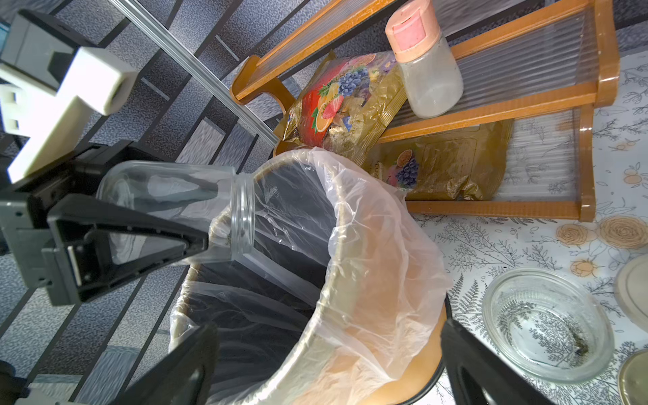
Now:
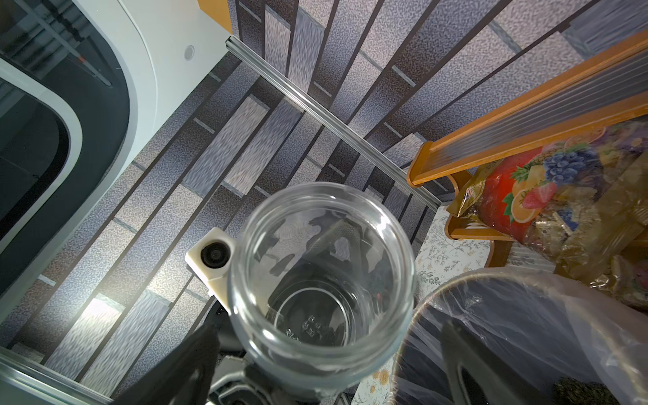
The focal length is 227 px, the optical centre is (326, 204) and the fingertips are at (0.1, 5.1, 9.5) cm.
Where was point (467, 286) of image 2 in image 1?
[264, 179]
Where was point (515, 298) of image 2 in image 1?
[302, 184]
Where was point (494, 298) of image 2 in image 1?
[288, 189]
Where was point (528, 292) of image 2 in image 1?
[302, 167]
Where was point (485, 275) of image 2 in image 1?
[276, 162]
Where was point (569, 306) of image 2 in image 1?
[317, 161]
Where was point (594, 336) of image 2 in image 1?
[326, 174]
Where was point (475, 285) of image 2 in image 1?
[272, 176]
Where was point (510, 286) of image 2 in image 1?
[293, 168]
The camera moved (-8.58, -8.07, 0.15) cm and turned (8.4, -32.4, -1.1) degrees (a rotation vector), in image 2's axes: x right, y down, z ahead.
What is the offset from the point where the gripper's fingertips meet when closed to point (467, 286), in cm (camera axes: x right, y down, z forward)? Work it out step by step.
In image 1: (264, 179)
Lens distortion: small, but non-square pixels can throw off triangulation
Depth ≈ 28.2 cm
Right of the camera ≈ 17.5 cm
Down from the camera ≈ 9.5 cm
Offset = (right, down, depth) - fingertips = (17.5, 9.5, 28.2) - (0.1, 5.1, 9.5) = (17.4, 4.4, 18.7) cm
Would closing now pinch that exact spot? no
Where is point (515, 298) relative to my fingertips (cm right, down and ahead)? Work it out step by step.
In image 1: (302, 184)
Lens distortion: small, but non-square pixels can throw off triangulation
Depth ≈ 25.0 cm
Right of the camera ≈ 20.8 cm
Down from the camera ≈ 9.7 cm
Offset = (right, down, depth) - fingertips = (20.8, 9.7, 25.0) - (0.1, 5.1, 9.5) = (20.7, 4.6, 15.5) cm
Would closing now pinch that exact spot? no
